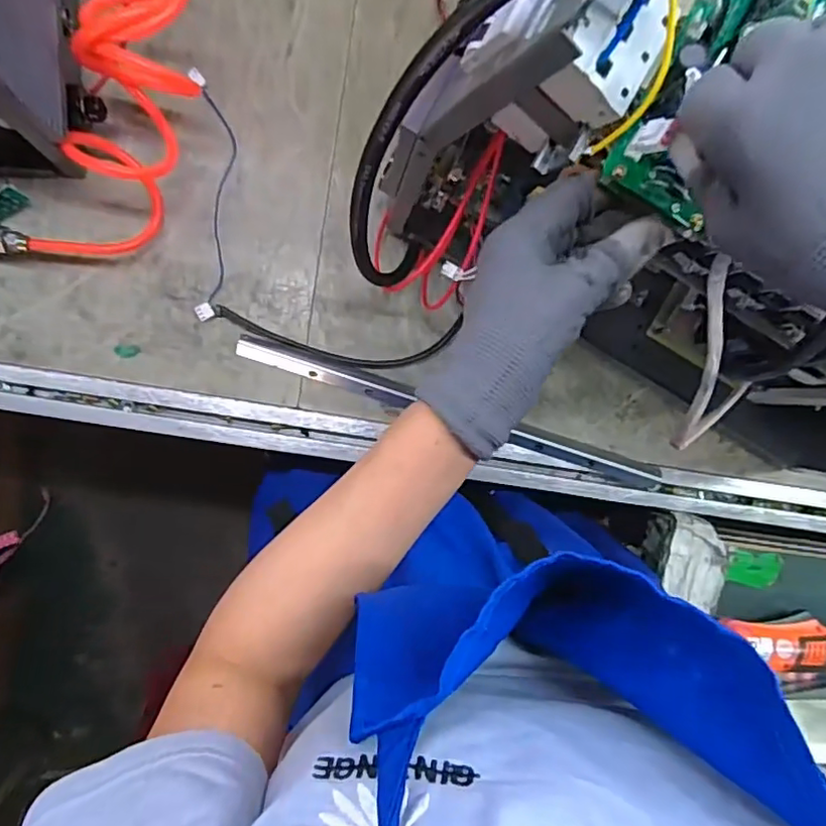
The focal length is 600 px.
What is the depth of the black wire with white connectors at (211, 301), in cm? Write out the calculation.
Opposite edges: (200, 71), (206, 321)
Actual size: about 21.2 cm
Size in pixels = sqrt((206 - 200)^2 + (321 - 71)^2) = 250 px
Distance = focal length * actual size / size in pixels = 600 * 21.2 / 250 = 50.9 cm
